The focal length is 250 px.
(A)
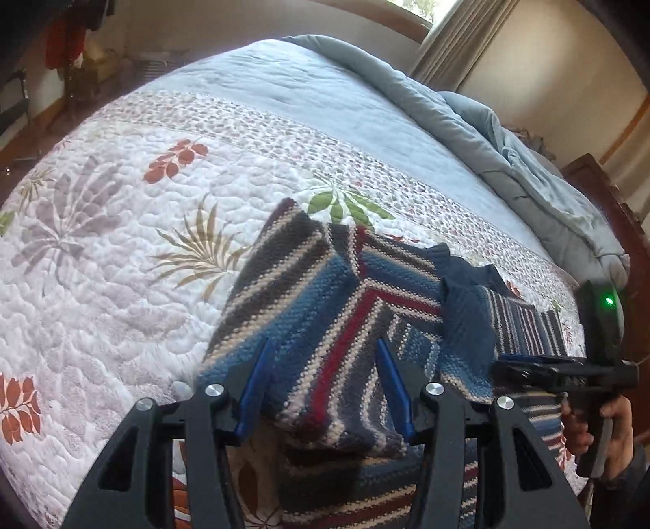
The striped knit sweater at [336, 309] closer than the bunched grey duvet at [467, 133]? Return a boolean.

True

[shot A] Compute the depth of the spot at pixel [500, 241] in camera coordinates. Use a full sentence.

The estimated depth of the spot at pixel [500, 241] from the camera is 19.1in.

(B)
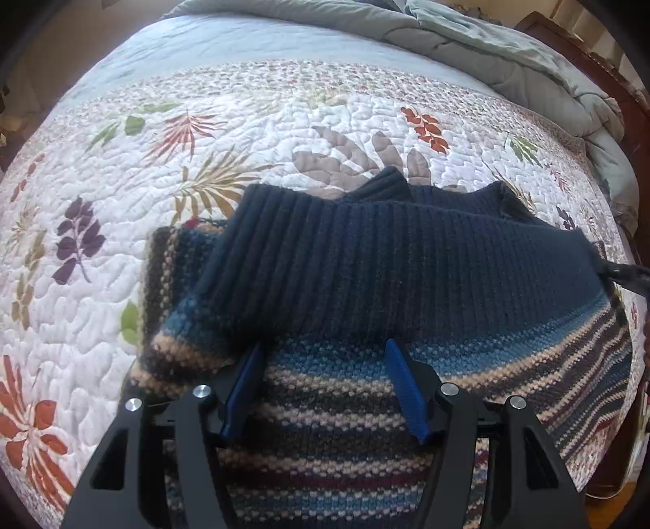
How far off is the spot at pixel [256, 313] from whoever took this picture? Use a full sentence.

The spot at pixel [256, 313] is at a depth of 4.3in.

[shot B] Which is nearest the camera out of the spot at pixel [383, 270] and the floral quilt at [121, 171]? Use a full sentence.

Comparing the spot at pixel [383, 270] and the floral quilt at [121, 171], the smaller distance from the camera belongs to the spot at pixel [383, 270].

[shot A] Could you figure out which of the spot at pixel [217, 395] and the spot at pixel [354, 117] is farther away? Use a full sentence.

Of the spot at pixel [217, 395] and the spot at pixel [354, 117], the more distant from the viewpoint is the spot at pixel [354, 117].

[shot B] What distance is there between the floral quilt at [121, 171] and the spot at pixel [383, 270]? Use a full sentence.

The vector from the floral quilt at [121, 171] to the spot at pixel [383, 270] has a length of 9.6in.

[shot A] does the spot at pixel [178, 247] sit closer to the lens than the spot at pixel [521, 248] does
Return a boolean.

True

